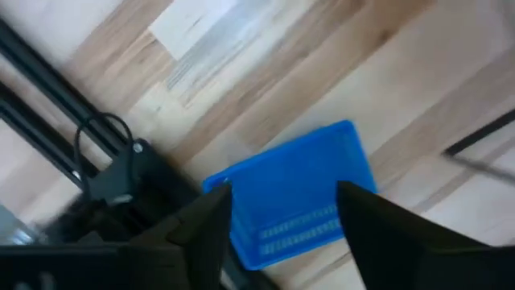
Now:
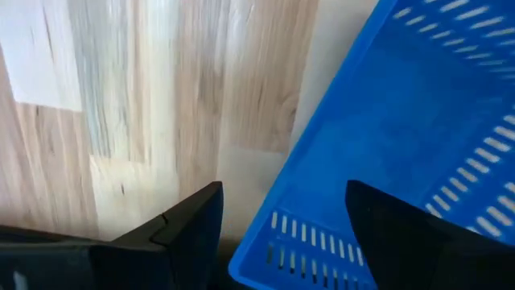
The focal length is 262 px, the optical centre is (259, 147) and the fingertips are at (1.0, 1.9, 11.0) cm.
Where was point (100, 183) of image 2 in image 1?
[149, 96]
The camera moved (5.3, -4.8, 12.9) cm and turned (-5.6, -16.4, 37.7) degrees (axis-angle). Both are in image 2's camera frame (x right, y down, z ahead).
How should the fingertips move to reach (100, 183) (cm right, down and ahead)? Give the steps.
Same point in image 1: (149, 96)
Lens distortion: small
Without the rotation = (149, 96) rotated by (5.6, 16.4, -37.7) degrees = (209, 126)
Parallax in x = 209 − 100 = 109 px
Pixels from centre = 209 − 259 = -50 px
Depth = (focal length × move right − pixels from centre × move ahead) ÷ parallax = (262 × 5.3 − (-50) × 12.9) ÷ 109 = (1388.6 − (-645)) ÷ 109 = 2033.6 ÷ 109 = 18.7 cm
Right of the camera ≈ -11.5 cm
Down from the camera ≈ 2.6 cm
Offset = (right, down, depth) − fingertips = (-11.5, 2.6, 18.7) − (1.0, 1.9, 11.0) = (-12.5, 0.7, 7.7) cm
Is that point where the fingertips would close? no
